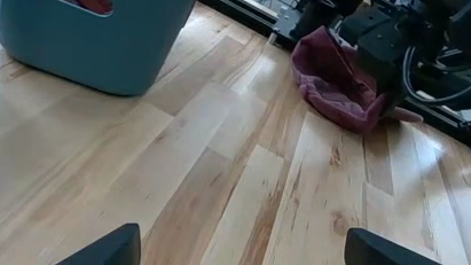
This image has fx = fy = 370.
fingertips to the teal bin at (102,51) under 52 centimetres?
Yes.
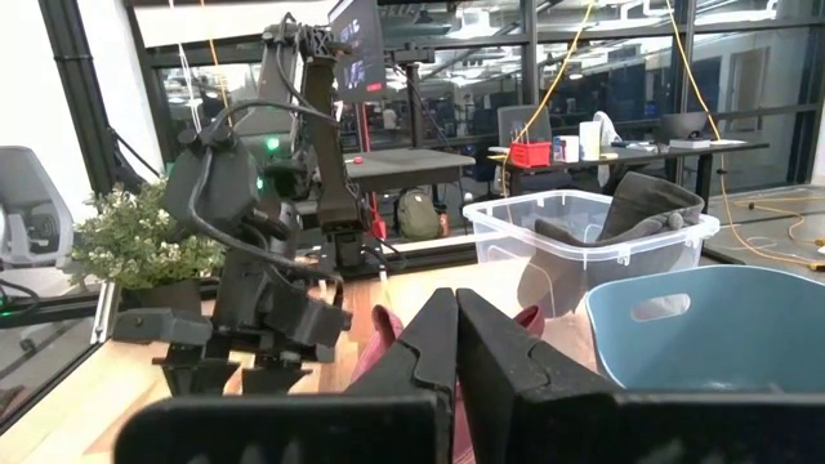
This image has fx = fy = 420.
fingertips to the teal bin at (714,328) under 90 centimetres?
Yes.
